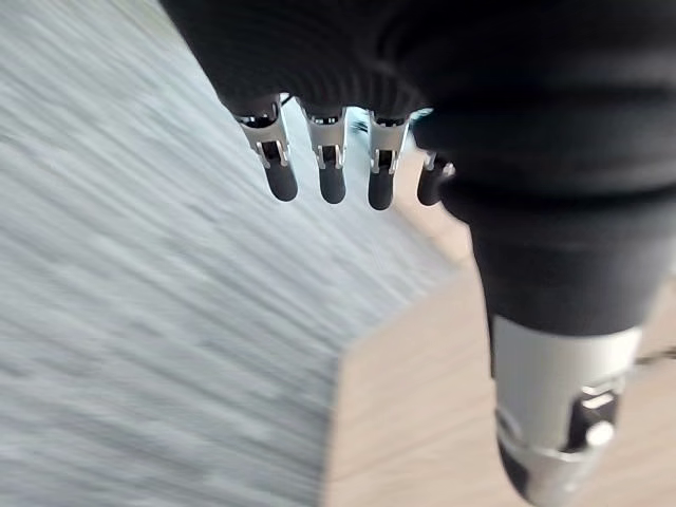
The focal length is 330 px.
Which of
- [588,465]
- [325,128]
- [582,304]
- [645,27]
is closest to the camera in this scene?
[645,27]

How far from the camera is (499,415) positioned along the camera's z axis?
9.3 centimetres

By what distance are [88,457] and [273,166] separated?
0.66 meters

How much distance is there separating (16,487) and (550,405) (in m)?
0.70

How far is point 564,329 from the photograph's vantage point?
6.6cm

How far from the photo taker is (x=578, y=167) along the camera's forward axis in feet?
0.16

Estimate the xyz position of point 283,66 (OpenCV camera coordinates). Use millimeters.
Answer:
(-13, -45, 72)

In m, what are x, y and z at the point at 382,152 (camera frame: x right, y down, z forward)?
(0.018, -0.059, 0.162)

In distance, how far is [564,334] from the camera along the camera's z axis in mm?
67

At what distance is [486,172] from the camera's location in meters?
0.06

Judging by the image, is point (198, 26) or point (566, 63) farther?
point (198, 26)

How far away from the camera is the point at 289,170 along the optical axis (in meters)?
0.16

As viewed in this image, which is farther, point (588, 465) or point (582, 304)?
point (588, 465)

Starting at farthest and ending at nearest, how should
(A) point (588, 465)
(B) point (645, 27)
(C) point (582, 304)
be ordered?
(A) point (588, 465) → (C) point (582, 304) → (B) point (645, 27)

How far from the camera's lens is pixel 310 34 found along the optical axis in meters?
0.06

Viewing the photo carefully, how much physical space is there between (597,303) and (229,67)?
0.09 meters

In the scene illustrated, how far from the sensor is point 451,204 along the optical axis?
0.07 meters

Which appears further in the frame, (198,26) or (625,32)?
(198,26)

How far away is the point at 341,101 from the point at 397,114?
1.6cm

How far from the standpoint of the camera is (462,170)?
6.4 cm

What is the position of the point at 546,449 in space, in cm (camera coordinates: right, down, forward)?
(5.2, 4.5, 8.5)

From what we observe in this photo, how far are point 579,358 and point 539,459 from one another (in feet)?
0.13
